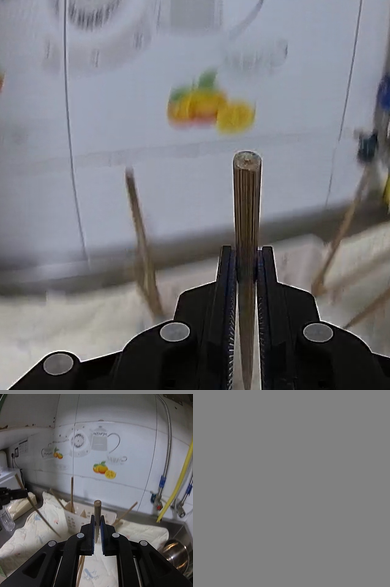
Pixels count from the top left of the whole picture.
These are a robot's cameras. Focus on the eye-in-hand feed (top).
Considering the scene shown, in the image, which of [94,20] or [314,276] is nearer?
[94,20]

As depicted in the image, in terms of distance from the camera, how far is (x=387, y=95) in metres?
0.419

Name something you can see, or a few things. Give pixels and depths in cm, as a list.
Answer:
- wooden chopstick (245,208): 10.5 cm

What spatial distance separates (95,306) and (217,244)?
0.160m

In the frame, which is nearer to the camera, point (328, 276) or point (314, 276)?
point (314, 276)

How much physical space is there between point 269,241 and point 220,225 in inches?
2.53

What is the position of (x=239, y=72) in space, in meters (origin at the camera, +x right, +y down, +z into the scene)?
(0.044, -0.126, 0.372)

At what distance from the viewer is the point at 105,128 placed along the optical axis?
0.355 meters

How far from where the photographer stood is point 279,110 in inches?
16.13

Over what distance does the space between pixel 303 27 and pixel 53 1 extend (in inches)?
10.18

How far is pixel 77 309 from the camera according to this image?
1.252 feet

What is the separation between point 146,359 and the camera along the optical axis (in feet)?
0.246

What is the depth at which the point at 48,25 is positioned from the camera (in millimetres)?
289

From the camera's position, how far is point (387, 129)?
44.0 cm

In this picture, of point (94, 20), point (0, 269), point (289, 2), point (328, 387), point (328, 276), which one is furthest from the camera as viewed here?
point (328, 276)

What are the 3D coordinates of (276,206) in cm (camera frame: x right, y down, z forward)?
(10.3, 1.5, 47.8)

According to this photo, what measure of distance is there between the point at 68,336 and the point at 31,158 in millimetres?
203

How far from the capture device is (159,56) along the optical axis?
1.107 feet
